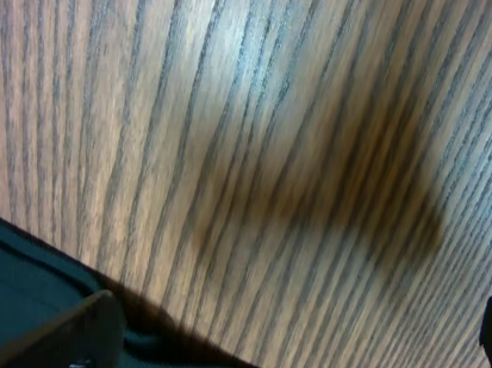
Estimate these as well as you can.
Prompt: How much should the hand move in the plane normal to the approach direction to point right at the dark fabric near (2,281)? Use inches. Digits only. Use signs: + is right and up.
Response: -4.6, -1.1

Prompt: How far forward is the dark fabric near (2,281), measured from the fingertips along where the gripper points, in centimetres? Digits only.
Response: 4.4

